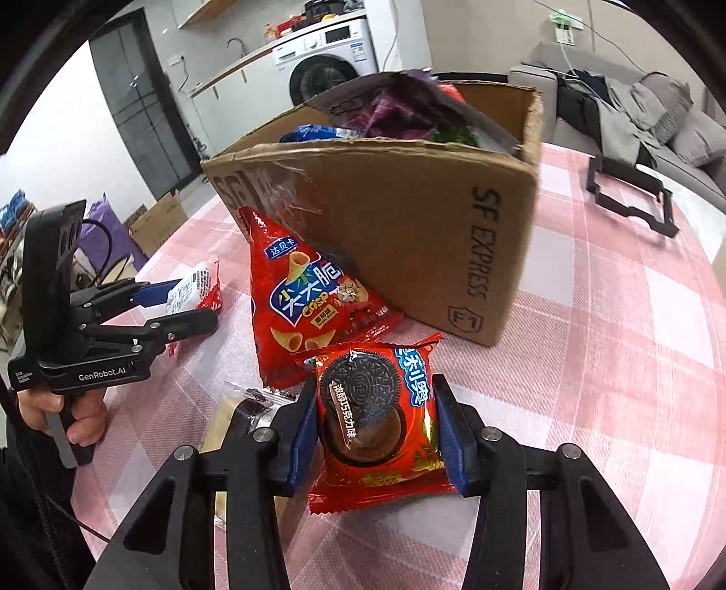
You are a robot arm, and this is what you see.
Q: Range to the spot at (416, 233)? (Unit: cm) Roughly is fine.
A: 11cm
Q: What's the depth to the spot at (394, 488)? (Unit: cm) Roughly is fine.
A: 9cm
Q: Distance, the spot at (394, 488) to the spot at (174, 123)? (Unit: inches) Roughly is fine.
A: 135in
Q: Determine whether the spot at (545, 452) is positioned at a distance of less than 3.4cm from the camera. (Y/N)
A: N
